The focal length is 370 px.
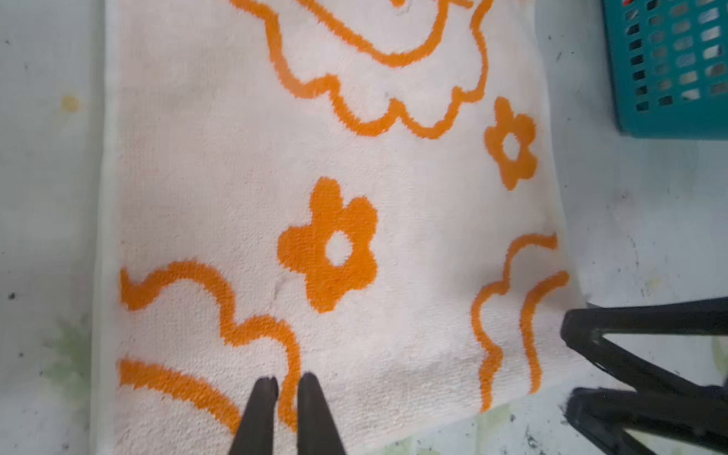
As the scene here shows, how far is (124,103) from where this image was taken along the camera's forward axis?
11.6 cm

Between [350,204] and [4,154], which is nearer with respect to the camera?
[4,154]

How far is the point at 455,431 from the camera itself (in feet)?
0.713

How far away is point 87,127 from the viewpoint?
11.0cm

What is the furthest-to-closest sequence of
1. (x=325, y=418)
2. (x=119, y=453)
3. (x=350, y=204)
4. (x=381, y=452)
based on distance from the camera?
(x=381, y=452) → (x=350, y=204) → (x=119, y=453) → (x=325, y=418)

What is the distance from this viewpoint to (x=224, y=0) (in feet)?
0.438

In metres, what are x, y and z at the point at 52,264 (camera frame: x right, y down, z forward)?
(-0.101, 0.012, 0.106)

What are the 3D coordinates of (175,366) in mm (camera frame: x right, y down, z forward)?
(-67, 46, 126)

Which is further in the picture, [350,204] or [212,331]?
[350,204]

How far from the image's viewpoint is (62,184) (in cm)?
10.7

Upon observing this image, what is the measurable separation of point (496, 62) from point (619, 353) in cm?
14.8

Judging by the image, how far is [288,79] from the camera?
0.492ft

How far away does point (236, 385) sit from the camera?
140 millimetres

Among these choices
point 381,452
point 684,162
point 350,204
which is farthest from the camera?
point 684,162

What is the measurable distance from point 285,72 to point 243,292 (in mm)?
86

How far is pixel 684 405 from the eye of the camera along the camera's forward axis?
147 millimetres

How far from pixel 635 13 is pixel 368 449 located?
13.02 inches

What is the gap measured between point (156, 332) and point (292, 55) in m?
0.114

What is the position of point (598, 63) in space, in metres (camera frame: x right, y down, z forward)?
(0.175, -0.119, 0.318)

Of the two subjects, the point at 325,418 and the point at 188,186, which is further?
the point at 188,186

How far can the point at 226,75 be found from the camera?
5.30 inches

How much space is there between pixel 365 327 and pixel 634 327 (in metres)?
0.112

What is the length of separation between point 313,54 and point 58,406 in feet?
0.503
